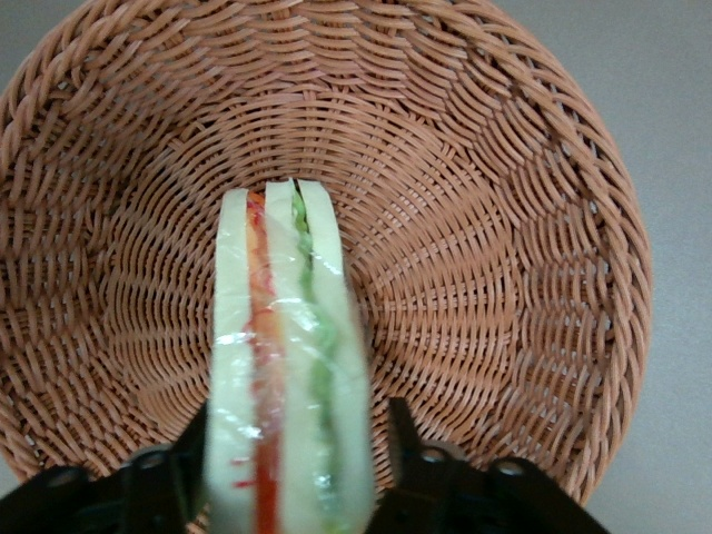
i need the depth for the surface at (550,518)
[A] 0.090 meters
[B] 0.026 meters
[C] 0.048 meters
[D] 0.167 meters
A
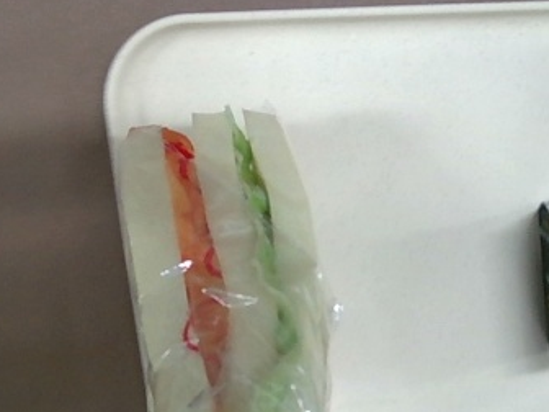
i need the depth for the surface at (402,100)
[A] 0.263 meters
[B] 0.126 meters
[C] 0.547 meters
A
